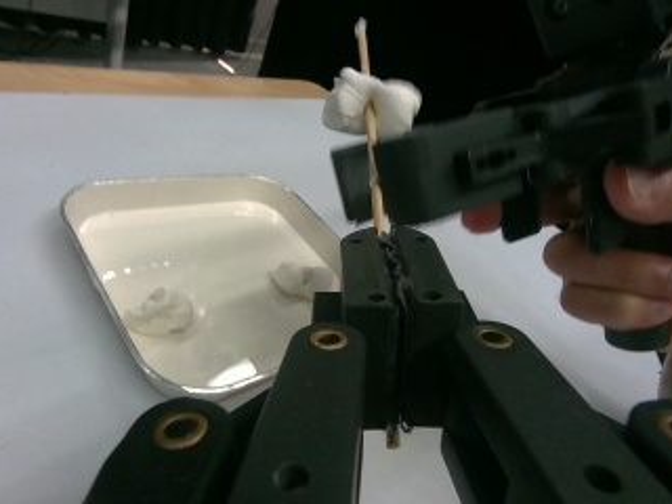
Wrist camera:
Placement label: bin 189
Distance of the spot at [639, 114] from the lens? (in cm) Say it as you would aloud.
Eleven centimetres.

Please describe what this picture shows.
A black gripper holds a thin wooden stick with a white, soft-looking lump on it, while a hand holds another black device nearby and a shallow tray with two more white lumps rests on the table.

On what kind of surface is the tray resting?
A pale, light-coloured tabletop.

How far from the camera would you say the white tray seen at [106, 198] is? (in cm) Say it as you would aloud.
Twenty-six centimetres.

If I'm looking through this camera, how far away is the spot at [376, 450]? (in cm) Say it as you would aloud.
Twenty-one centimetres.

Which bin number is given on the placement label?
The placement label gives bin number 189.

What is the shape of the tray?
The tray is rectangular with rounded corners.

